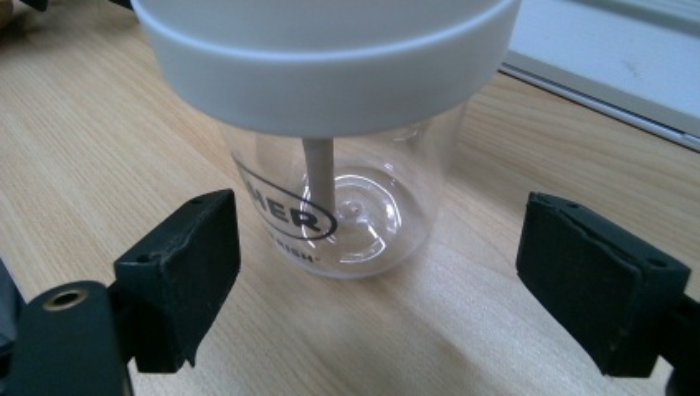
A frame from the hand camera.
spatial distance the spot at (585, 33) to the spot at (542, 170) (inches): 4.0
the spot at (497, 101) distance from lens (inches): 7.9
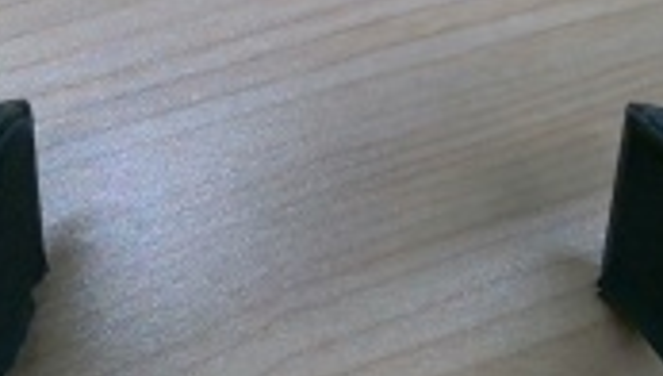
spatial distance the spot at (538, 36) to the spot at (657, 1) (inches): 0.8
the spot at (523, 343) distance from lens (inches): 4.2
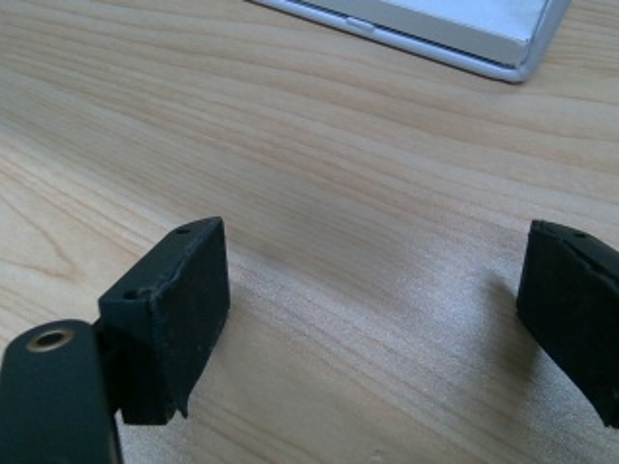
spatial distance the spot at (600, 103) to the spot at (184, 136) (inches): 5.2
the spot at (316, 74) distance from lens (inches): 5.5
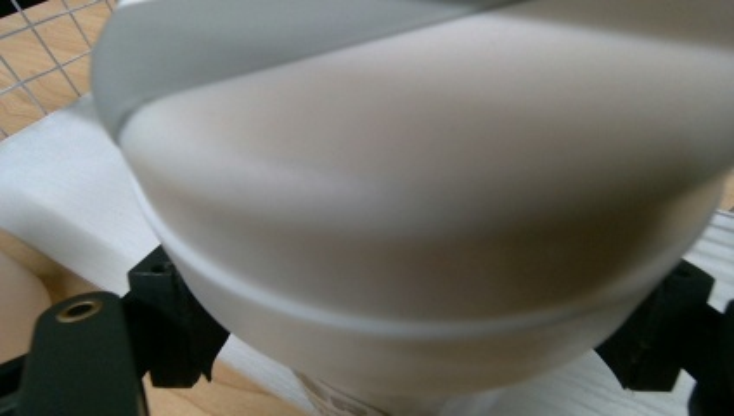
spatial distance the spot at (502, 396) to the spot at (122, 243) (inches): 6.7
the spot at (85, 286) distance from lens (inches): 6.9
